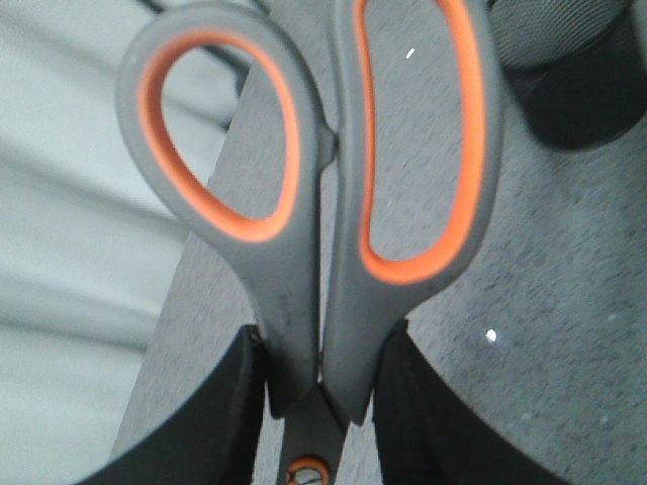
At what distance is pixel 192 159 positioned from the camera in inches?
23.97

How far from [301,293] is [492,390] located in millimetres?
264

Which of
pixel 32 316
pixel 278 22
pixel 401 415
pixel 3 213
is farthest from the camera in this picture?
pixel 278 22

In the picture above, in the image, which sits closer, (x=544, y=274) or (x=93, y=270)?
(x=544, y=274)

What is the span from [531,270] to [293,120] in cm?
29.0

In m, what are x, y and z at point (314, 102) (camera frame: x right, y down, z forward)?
(-0.002, -0.022, 0.090)

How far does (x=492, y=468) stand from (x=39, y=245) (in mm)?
504

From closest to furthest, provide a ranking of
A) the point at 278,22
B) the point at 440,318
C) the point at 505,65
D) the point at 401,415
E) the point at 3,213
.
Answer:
the point at 401,415, the point at 505,65, the point at 440,318, the point at 3,213, the point at 278,22

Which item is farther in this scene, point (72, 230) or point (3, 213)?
point (72, 230)

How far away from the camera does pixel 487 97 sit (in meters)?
0.091

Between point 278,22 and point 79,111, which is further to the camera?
point 278,22

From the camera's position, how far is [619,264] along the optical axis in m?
0.306

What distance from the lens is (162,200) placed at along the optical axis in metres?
0.096

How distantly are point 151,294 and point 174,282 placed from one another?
0.028 metres

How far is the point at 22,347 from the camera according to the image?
1.531 feet

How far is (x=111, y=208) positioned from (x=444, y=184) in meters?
0.366

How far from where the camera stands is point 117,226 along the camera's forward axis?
1.802 ft

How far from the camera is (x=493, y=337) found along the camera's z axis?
33.3 centimetres

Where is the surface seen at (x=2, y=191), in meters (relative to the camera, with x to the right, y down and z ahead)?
(-0.296, -0.029, 0.463)

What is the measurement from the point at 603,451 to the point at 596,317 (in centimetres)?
7.4

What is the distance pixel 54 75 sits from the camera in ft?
1.574

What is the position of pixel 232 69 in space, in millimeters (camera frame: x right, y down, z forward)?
(-131, -218, 710)

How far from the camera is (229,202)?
0.580m
